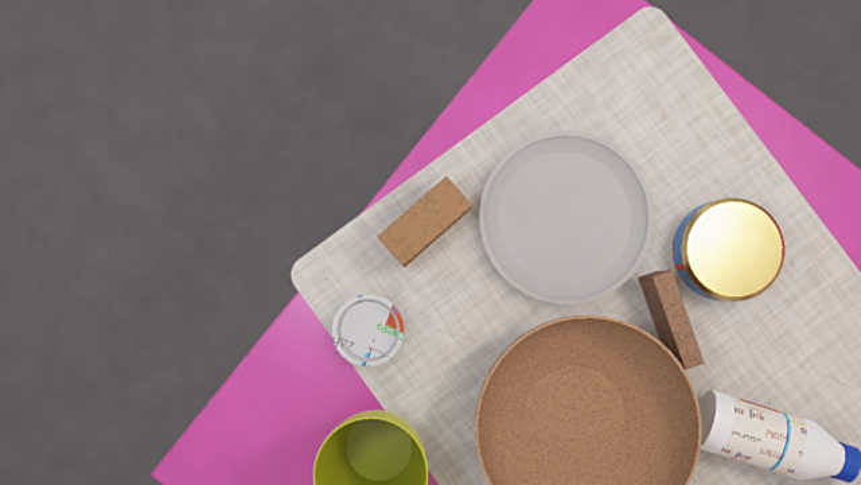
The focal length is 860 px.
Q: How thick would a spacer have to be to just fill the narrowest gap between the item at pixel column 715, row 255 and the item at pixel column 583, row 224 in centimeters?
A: 2.1 centimeters
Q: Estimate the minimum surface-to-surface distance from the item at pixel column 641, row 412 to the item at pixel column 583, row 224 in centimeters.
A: 2.5 centimeters
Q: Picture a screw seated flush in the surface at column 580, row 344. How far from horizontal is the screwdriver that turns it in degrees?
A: 52 degrees
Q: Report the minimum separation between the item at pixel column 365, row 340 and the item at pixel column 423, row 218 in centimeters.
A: 3.0 centimeters
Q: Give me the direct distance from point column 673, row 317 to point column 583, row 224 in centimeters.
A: 11.0 centimeters
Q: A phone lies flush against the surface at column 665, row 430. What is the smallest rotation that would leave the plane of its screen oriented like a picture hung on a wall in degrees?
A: 42 degrees
